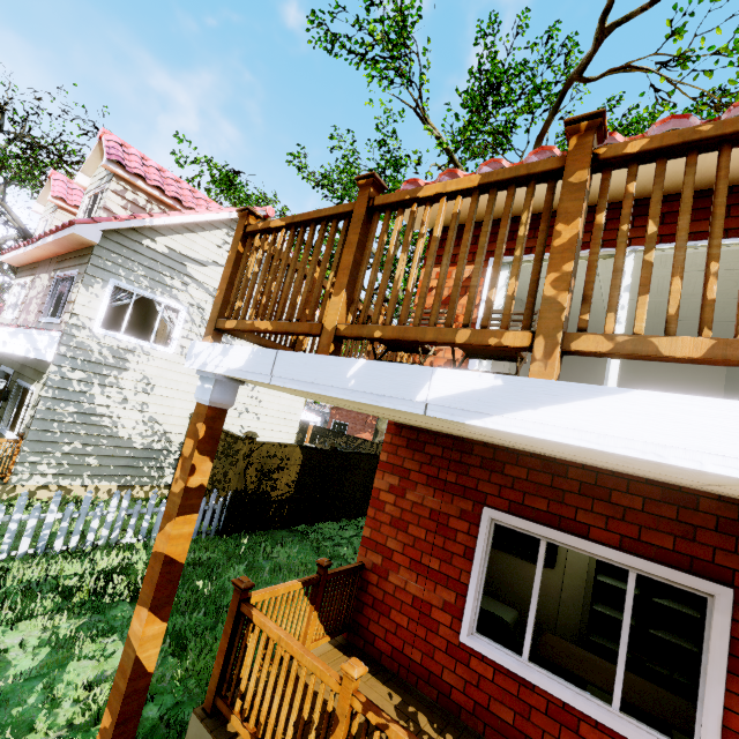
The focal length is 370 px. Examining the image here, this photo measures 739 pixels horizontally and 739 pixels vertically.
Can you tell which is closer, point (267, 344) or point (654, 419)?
point (654, 419)

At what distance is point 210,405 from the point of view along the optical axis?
2.60 m

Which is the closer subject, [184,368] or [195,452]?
[195,452]

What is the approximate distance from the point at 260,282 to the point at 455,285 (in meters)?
1.46

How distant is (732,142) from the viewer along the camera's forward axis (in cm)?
122

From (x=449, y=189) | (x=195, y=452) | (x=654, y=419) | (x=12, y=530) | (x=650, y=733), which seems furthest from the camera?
(x=12, y=530)

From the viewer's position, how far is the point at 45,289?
10.6m

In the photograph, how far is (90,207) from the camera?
10172 millimetres

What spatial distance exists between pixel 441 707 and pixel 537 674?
3.73 feet

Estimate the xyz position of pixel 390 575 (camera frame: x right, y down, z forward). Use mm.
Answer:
(263, 2538, 4551)

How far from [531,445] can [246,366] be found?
171 cm

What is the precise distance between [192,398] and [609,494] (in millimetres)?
10794

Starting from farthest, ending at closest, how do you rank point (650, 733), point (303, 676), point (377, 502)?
point (377, 502) → point (650, 733) → point (303, 676)

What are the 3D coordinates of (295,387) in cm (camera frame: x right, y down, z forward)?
(-40, 10, 198)

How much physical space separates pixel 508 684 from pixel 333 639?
2.09 meters

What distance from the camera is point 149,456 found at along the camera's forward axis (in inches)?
407

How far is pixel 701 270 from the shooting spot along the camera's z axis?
5164 mm

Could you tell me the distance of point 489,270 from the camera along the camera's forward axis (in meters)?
4.77

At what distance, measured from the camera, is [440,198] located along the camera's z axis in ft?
6.06

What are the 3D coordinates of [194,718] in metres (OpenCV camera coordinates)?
(-1.49, 2.97, 3.14)

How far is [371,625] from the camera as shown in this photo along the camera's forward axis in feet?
14.9

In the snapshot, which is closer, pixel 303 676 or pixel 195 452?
pixel 195 452

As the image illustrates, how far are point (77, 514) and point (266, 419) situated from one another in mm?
6966
